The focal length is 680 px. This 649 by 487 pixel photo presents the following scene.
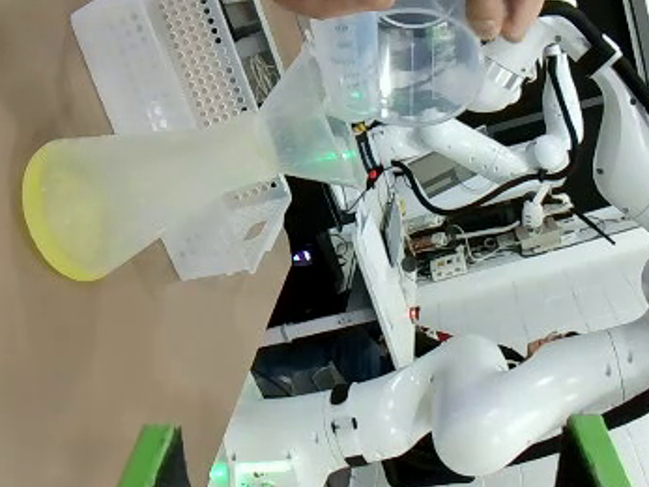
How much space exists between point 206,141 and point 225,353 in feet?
1.05

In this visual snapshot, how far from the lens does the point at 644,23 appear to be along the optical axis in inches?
167.51

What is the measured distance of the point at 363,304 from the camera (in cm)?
229.9

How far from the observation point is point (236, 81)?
746 millimetres

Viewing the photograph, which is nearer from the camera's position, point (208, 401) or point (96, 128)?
point (96, 128)

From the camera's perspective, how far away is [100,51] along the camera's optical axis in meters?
0.54

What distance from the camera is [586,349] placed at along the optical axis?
2.643 feet

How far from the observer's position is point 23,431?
0.37 m

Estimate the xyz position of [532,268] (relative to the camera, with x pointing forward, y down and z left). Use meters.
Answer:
(4.881, 0.188, -1.542)

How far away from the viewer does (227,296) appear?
72.3 centimetres

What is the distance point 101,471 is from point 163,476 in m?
0.35

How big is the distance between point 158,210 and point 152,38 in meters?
0.19

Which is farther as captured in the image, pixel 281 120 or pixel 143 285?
pixel 143 285

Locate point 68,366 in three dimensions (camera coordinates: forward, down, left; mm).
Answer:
(432, 82, 174)

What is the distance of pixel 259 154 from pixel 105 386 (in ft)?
0.67

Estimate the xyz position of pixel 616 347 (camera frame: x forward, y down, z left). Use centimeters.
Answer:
(79.5, 13.2, -36.7)

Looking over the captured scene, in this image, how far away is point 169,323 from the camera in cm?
59.0

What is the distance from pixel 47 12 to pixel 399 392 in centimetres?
62.2

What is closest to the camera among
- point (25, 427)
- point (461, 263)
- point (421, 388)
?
point (25, 427)

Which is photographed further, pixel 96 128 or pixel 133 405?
pixel 96 128

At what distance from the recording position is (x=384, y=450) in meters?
0.86

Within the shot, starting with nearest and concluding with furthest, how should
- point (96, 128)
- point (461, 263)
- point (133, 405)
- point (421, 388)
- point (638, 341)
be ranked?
point (133, 405), point (96, 128), point (638, 341), point (421, 388), point (461, 263)

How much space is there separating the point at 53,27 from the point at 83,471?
346 mm
